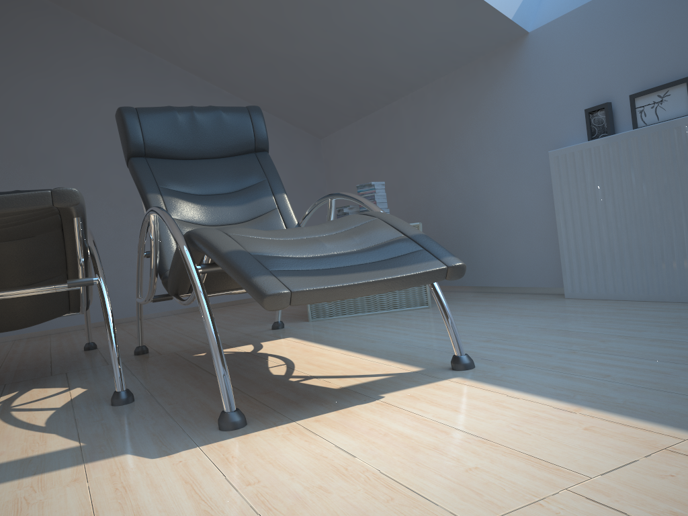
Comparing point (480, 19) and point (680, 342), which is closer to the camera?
point (680, 342)

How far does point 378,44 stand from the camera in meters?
3.98

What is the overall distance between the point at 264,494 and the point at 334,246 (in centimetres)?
88

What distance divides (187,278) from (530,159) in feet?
7.19

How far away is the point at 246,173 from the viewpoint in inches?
118

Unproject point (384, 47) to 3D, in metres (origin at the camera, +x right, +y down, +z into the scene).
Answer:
(0.27, -1.41, 4.00)

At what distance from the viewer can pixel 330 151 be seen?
19.0 ft

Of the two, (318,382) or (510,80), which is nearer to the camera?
(318,382)

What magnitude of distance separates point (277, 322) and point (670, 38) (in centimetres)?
240

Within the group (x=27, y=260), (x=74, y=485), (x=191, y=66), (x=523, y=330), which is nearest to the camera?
(x=74, y=485)

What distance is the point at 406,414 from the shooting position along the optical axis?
4.88 ft

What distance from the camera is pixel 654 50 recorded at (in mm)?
2734

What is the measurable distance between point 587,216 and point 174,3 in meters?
3.23

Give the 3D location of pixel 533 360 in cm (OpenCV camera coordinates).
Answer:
(60, 33, 190)

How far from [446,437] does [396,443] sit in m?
0.11

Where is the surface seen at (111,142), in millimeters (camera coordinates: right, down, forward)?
(-1990, -985, 5092)

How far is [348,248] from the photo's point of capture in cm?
184

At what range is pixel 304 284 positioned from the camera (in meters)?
1.52

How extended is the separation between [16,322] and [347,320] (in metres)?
1.68

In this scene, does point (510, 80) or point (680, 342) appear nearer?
point (680, 342)

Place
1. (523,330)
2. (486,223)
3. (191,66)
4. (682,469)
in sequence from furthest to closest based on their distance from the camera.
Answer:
1. (191,66)
2. (486,223)
3. (523,330)
4. (682,469)

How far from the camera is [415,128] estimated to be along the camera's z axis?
4.49 m

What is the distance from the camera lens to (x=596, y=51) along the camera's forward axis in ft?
9.87
